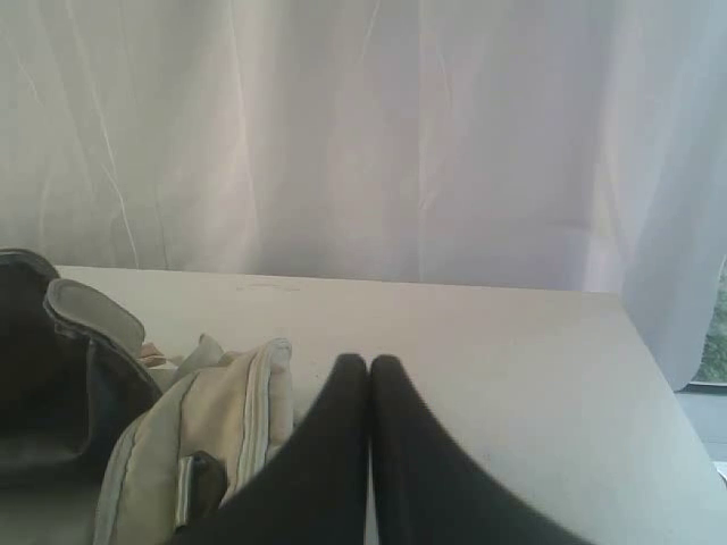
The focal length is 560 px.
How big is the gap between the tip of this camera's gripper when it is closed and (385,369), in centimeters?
1.6

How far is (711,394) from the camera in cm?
170.6

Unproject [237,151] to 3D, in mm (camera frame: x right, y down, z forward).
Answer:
(-177, -139, 799)

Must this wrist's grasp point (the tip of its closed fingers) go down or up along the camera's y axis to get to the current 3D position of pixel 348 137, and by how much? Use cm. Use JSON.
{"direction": "up", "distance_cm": 18.8}

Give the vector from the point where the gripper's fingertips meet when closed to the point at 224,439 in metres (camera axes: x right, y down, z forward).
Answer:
(-0.082, 0.078, 0.209)

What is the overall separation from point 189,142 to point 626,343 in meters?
0.635

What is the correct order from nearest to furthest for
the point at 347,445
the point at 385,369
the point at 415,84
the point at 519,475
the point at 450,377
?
the point at 347,445 → the point at 385,369 → the point at 519,475 → the point at 450,377 → the point at 415,84

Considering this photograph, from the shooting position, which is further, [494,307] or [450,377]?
[494,307]

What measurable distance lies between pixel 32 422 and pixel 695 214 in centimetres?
84.0

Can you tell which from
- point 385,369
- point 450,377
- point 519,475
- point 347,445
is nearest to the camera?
point 347,445

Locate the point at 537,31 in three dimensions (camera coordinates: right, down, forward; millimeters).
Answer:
(220, -273, 706)

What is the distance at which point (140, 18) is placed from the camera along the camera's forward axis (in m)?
0.735

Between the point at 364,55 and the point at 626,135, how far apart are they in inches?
14.49

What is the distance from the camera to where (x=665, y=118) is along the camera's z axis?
74.4 centimetres

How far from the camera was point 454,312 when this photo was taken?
727 mm

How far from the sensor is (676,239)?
820mm

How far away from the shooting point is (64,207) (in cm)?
88.2

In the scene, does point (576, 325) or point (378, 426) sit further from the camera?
point (576, 325)

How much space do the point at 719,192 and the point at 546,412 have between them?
0.450 meters

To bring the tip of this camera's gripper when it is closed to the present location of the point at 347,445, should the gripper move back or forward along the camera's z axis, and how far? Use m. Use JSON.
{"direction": "back", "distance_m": 0.039}

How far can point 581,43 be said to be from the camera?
27.93 inches

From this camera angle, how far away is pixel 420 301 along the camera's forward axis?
0.751 m

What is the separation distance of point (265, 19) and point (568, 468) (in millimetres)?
612

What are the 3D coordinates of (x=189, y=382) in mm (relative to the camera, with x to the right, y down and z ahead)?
(-114, 88, 370)

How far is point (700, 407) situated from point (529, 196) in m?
1.255

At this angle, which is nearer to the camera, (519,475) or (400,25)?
(519,475)

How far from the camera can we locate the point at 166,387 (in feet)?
1.314
